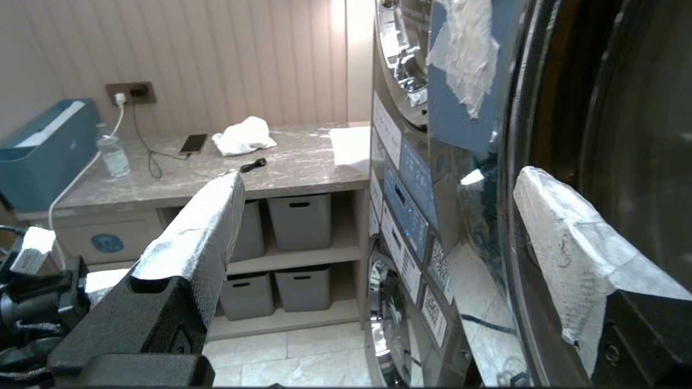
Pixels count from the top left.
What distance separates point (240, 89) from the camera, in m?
The camera is 1.523 metres from point (240, 89).
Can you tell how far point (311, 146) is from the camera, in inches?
About 58.3 inches.
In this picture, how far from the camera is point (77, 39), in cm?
Depth: 134.3 centimetres.
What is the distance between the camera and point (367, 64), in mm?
I'd say 1508 millimetres.
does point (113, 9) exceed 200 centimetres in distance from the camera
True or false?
false
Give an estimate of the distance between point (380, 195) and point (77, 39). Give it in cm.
Best guess: 126.0 centimetres.
